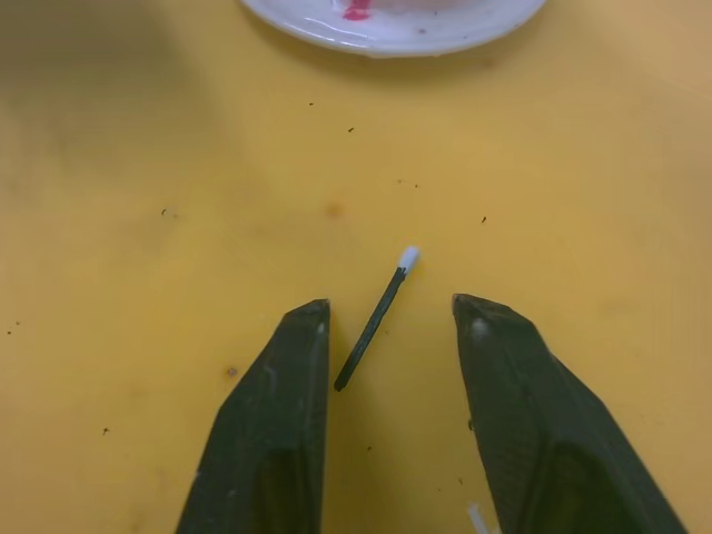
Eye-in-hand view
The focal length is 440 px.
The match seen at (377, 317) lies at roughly 4.2 inches from the camera.
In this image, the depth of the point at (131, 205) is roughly 4.6 inches.
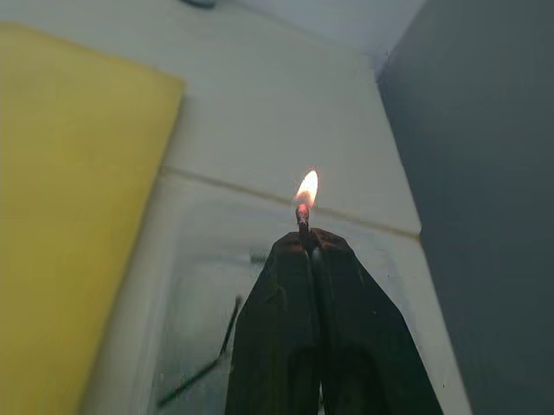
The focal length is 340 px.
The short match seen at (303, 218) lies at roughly 4.1 inches from the camera.
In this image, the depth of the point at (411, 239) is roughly 13.9 inches.
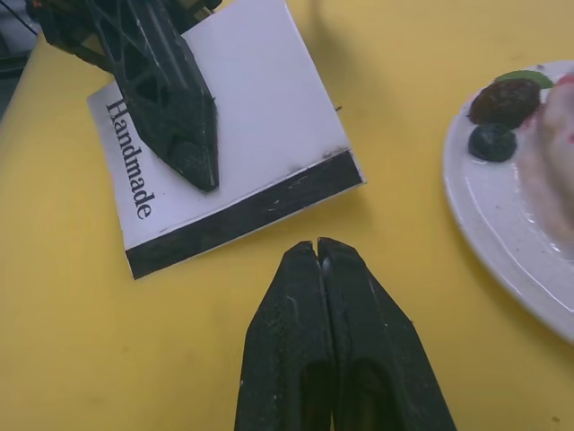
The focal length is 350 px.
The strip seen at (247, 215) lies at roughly 4.5 inches from the camera.
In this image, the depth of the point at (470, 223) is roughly 4.3 inches.
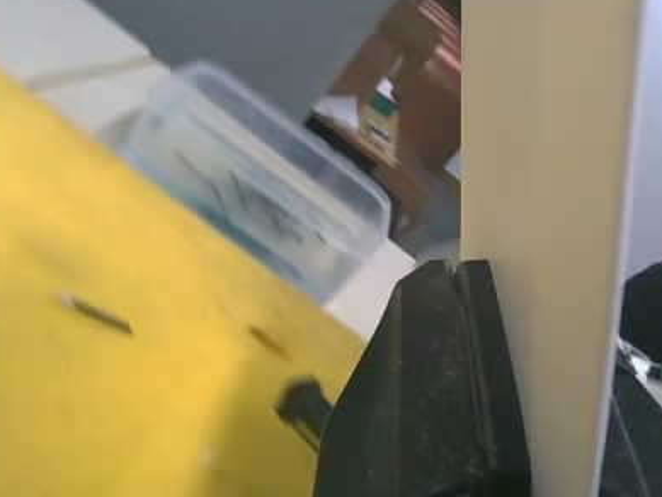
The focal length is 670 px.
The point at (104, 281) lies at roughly 14.5 inches from the camera.
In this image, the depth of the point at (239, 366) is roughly 15.1 inches.
